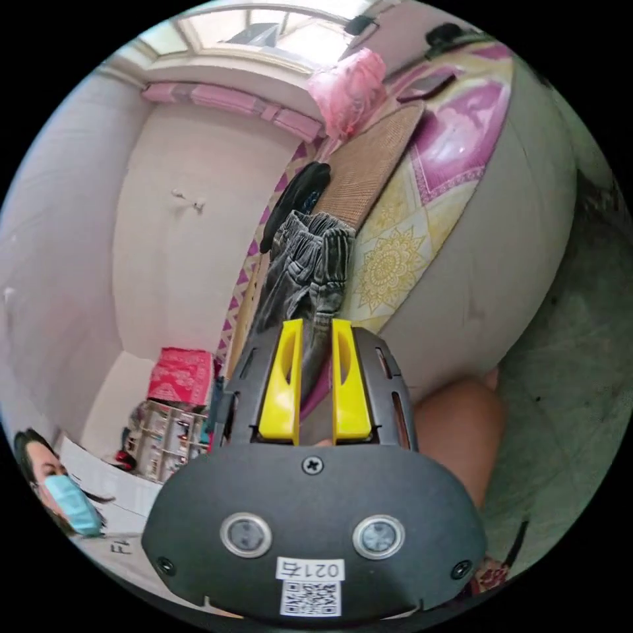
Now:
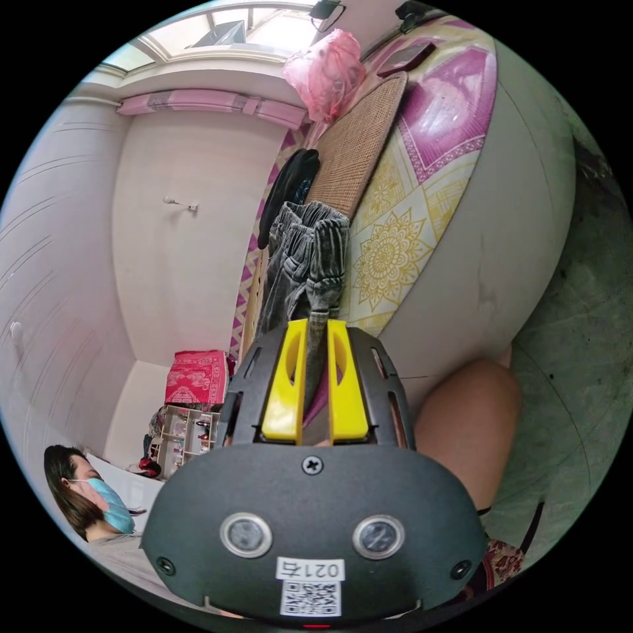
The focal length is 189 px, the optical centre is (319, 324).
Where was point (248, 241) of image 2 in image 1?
[249, 246]
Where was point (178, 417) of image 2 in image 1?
[158, 413]
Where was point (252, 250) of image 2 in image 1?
[251, 255]
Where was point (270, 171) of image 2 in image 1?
[278, 179]
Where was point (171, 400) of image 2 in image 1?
[153, 395]
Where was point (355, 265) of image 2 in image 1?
[357, 272]
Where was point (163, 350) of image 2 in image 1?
[150, 343]
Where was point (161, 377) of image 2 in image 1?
[145, 371]
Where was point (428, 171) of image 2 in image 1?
[431, 195]
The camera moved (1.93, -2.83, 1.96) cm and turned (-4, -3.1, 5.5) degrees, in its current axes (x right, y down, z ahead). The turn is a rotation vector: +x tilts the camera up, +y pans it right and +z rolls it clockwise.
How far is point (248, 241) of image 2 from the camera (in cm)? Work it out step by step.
Match in image 1: (249, 246)
Lens distortion: too large to triangulate
Depth ≈ 281.3 cm
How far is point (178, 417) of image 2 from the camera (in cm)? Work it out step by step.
Match in image 1: (158, 413)
Lens distortion: too large to triangulate
Depth ≈ 313.5 cm
